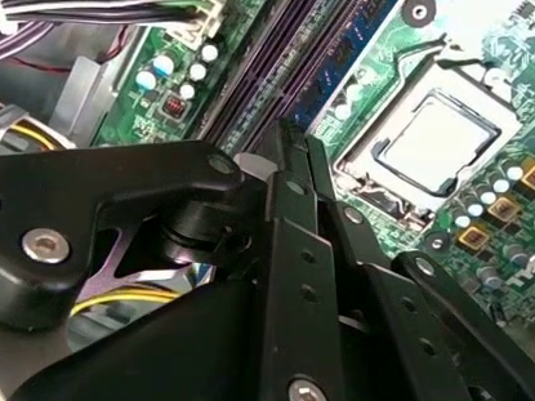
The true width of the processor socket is 6.5 cm.
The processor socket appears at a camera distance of 20.0 cm.
